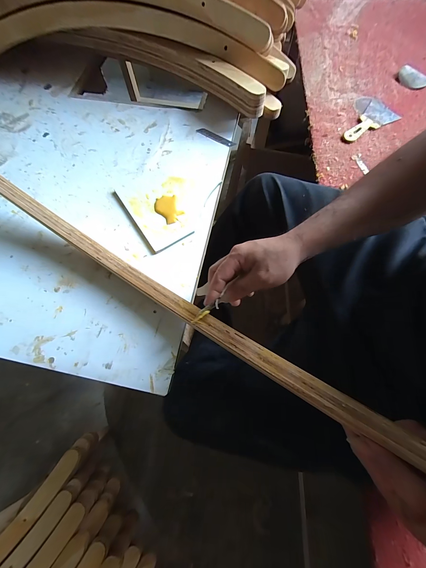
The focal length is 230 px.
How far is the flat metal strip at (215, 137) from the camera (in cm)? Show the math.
Edge pixels: (197, 129), (232, 145)
Real size ≈ 9.2 cm
Size in the image = sqrt((232 - 197)^2 + (145 - 129)^2) = 38 px
Depth = focal length * real size / size in the image = 230 * 9.2 / 38 = 55.7 cm
